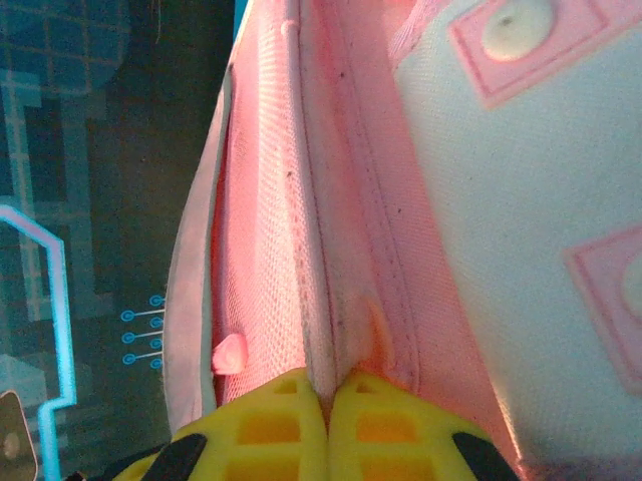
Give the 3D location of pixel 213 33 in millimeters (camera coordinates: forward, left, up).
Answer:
(508, 143, 275)

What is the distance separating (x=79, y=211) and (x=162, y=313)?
0.19 metres

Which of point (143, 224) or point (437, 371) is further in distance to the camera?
point (143, 224)

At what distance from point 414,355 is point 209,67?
0.52 metres

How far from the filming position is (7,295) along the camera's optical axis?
1.563 feet

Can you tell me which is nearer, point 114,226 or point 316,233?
point 316,233

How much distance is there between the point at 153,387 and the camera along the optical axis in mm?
625

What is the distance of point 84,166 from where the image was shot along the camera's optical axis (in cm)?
47.4

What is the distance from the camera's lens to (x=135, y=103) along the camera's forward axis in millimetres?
483

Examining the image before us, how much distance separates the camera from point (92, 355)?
55.5 cm

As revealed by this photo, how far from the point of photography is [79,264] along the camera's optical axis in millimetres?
507

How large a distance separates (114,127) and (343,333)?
49.8 cm

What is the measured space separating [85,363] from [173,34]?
18.16 inches

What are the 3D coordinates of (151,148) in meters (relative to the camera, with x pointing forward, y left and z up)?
(0.510, 0.222, 0.125)

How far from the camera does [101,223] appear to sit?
1.657ft

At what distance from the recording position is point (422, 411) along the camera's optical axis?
0.07 metres

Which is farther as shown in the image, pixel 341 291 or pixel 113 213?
pixel 113 213

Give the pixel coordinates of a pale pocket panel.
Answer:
(522, 199)
